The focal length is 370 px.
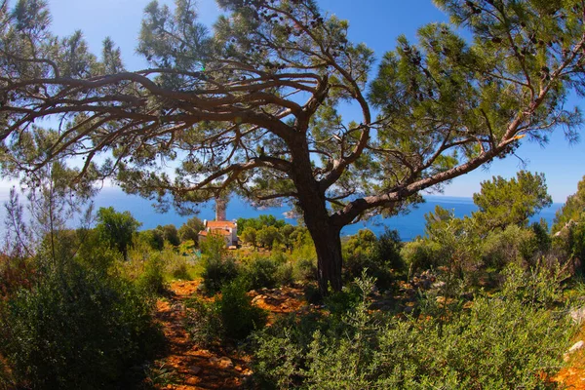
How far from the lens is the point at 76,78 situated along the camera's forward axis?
11.7ft

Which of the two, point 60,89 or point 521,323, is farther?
point 60,89

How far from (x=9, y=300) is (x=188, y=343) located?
70.0 inches

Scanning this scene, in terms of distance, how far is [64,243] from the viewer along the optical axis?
4.29 meters

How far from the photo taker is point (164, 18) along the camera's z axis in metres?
3.56

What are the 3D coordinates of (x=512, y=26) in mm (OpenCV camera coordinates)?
(2370, -1813, 3936)

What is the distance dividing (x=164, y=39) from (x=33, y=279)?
265 cm

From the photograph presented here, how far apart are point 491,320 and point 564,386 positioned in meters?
0.48

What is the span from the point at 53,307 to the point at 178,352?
1484 mm

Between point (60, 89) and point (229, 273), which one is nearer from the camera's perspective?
point (60, 89)

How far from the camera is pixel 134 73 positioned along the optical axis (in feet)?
10.8

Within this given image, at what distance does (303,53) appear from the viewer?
474 cm

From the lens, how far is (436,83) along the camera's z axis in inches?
177

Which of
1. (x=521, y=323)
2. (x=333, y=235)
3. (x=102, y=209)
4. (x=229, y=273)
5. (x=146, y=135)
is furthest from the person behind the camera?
(x=102, y=209)

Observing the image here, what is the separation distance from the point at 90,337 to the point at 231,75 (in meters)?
3.15

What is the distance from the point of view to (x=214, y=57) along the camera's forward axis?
3.67 metres

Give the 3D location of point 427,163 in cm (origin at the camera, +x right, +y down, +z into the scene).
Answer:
(219, -51, 591)

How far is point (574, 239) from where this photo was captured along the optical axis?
6.37 m

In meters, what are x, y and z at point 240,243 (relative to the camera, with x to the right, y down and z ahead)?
(-2.41, 2.23, 16.88)

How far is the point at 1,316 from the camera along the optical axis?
2.97 m

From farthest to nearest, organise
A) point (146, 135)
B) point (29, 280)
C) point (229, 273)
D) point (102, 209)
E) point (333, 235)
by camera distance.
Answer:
1. point (102, 209)
2. point (229, 273)
3. point (333, 235)
4. point (146, 135)
5. point (29, 280)

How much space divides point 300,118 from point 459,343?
3670 mm
